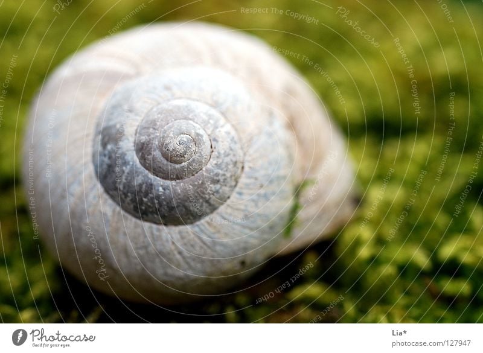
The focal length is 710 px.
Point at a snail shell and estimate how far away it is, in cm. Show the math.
Location: (180, 163)
Opposite edges: (23, 168), (345, 158)
Apparent span = sqrt((345 - 23)**2 + (168 - 158)**2) = 322 px
Real span ~ 3.7 cm
Distance = focal length * real span / apparent span = 710 * 3.7 / 322 = 8.2 cm
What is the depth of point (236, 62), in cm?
8.8
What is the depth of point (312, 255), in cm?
9.6
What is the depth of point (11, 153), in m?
0.113
